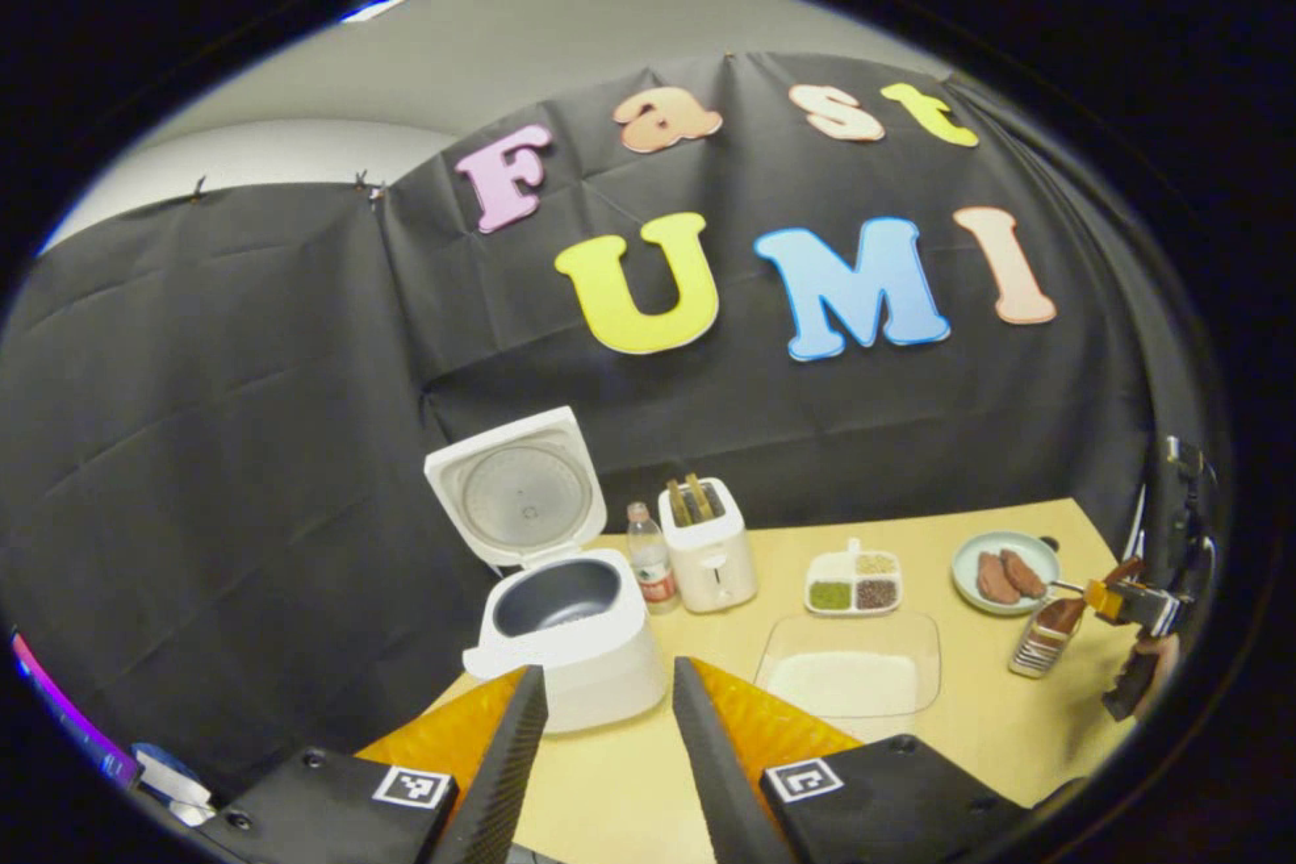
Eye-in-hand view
What's the depth of the bottle in this frame? Measure in cm. Round it. 74 centimeters
is the white toaster over 30 centimeters wide nope
What distance is the white toaster from the camera at? Measure in cm. Round it. 67 centimeters
Report the depth value at the white rice cooker. Measure in cm. Round it. 48 centimeters
